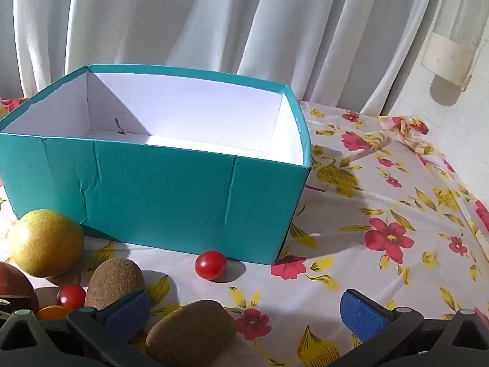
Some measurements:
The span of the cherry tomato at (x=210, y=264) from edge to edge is 0.025 m.
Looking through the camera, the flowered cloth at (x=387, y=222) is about 0.354 m away.
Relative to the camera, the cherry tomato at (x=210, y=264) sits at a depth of 0.239 m.
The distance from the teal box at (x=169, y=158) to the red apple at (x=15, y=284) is 0.146 m.
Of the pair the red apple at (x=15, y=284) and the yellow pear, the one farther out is the yellow pear.
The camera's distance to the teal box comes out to 0.193 m.
